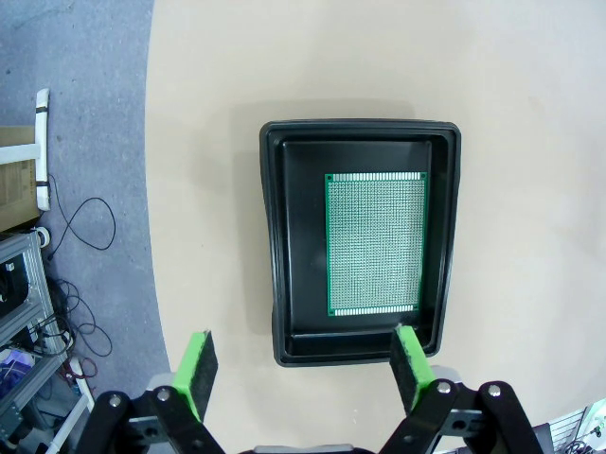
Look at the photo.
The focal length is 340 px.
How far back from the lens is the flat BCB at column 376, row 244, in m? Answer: From where the picture was taken, the flat BCB at column 376, row 244 is about 0.264 meters away.
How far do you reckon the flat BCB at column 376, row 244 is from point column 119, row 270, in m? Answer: The segment joining the flat BCB at column 376, row 244 and point column 119, row 270 has a length of 1.210 meters.
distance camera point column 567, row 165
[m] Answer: Seen from the camera, point column 567, row 165 lies at a depth of 0.250 meters.
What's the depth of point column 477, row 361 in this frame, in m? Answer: The camera sees point column 477, row 361 at a depth of 0.305 meters.
